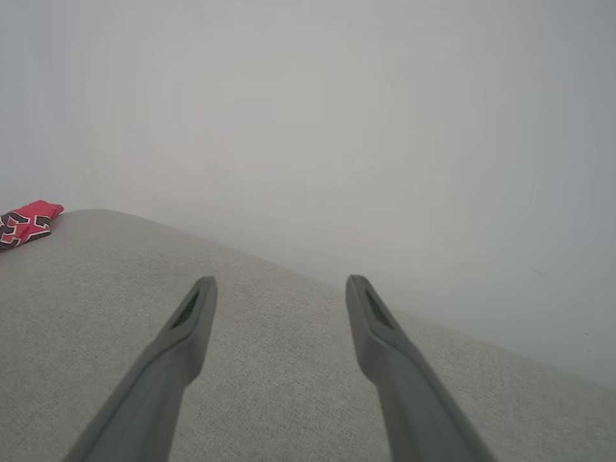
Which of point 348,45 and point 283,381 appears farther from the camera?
point 348,45

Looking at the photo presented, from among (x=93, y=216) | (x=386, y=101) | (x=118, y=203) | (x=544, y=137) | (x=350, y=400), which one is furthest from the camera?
(x=118, y=203)

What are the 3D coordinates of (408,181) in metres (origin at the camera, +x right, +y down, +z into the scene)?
(0.127, -0.062, 0.424)

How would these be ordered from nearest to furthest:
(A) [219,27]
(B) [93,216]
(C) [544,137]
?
(C) [544,137] → (A) [219,27] → (B) [93,216]

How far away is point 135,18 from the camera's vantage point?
19.83 inches

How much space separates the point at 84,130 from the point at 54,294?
534mm

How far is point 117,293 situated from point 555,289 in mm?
509

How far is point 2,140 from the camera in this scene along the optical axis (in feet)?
2.305

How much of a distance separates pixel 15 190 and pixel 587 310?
3.837 feet

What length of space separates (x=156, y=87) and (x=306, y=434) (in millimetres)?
573

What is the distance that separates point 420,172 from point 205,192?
380mm

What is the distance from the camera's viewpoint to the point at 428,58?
362mm

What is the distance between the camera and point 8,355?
0.256 metres

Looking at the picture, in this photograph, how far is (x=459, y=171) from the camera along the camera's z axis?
0.396 metres

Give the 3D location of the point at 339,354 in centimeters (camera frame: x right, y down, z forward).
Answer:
(2.8, 11.5, 30.1)

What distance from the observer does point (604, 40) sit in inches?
11.78

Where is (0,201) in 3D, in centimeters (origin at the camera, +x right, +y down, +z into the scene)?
(-79.0, -7.5, 73.0)

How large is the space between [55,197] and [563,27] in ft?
3.617

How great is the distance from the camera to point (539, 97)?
0.336 metres

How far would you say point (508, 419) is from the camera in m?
0.266

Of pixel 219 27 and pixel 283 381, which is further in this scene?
pixel 219 27

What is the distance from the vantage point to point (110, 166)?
2.293 feet
